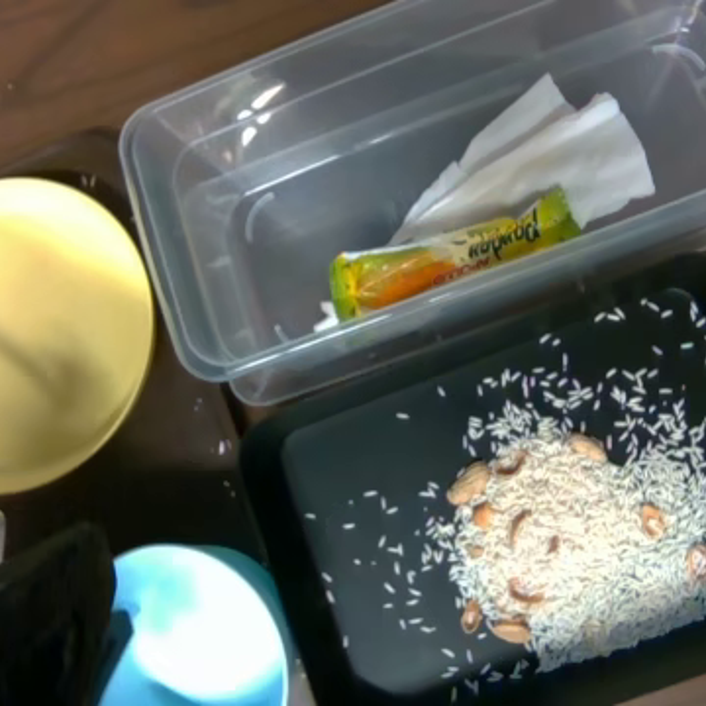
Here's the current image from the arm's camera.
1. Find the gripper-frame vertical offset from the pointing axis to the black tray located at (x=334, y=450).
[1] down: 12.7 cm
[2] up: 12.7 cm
1
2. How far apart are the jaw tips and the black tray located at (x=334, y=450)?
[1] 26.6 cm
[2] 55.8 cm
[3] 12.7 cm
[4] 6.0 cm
1
